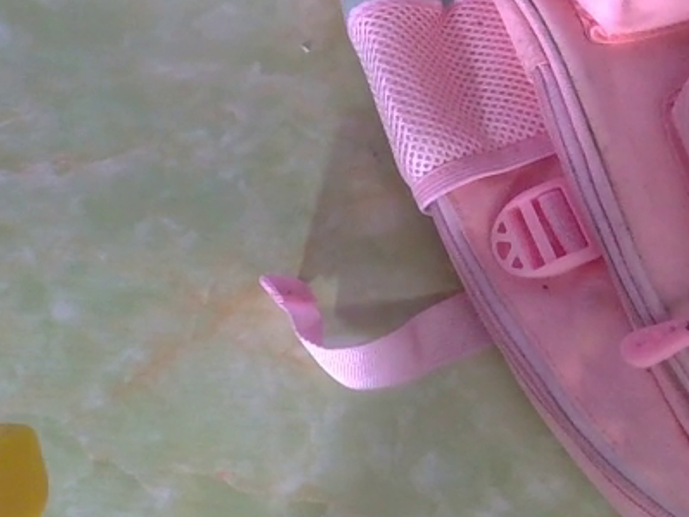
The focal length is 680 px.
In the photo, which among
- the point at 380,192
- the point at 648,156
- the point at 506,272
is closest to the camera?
the point at 648,156

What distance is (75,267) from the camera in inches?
10.98

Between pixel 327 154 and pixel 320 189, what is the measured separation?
1.7cm

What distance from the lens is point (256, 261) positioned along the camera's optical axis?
0.289m

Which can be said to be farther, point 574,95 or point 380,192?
point 380,192

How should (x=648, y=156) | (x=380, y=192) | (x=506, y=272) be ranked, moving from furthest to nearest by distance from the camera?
1. (x=380, y=192)
2. (x=506, y=272)
3. (x=648, y=156)

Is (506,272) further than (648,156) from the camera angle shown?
Yes

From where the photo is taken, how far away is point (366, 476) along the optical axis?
0.273m

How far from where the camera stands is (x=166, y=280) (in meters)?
0.282

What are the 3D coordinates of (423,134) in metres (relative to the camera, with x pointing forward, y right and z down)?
(0.258, 0.031, -0.048)

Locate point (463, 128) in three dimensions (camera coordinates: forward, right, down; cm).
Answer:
(26.1, 4.7, -5.1)

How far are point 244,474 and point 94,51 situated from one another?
0.194m

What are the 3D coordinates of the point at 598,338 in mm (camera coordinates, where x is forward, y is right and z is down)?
(238, 90, 28)

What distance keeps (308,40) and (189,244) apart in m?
0.113

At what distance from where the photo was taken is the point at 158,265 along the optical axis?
0.929 feet

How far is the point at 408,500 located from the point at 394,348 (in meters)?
0.059

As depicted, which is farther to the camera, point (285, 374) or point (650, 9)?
point (285, 374)

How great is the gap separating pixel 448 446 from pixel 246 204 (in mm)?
131

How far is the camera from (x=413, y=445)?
10.94 inches

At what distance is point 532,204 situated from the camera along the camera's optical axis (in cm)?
25.1

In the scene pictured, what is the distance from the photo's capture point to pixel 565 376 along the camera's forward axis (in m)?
0.242

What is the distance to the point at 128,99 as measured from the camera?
30.0 centimetres

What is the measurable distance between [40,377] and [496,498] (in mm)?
184
